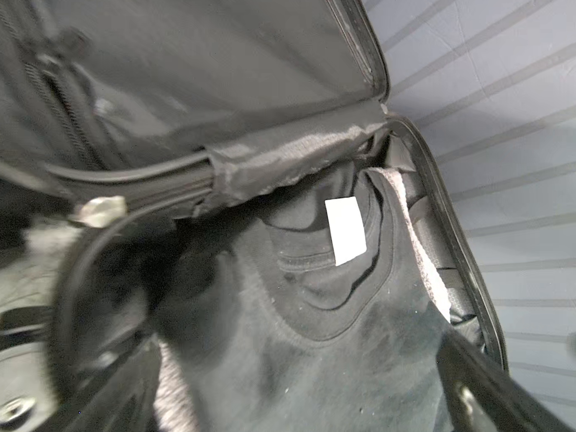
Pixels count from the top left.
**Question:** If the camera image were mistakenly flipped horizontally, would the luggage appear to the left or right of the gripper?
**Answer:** right

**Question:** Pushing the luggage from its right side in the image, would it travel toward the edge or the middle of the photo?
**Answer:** the edge

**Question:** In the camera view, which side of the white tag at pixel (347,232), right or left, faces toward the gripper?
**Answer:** left

